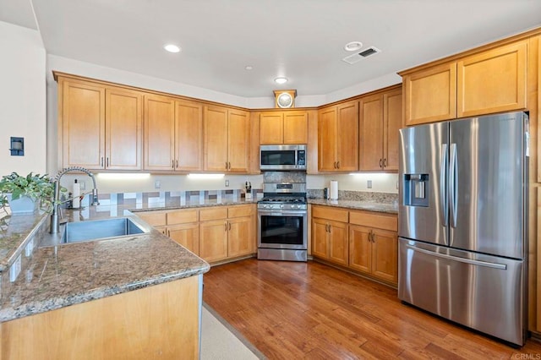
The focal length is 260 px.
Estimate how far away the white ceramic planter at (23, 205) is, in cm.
165.4
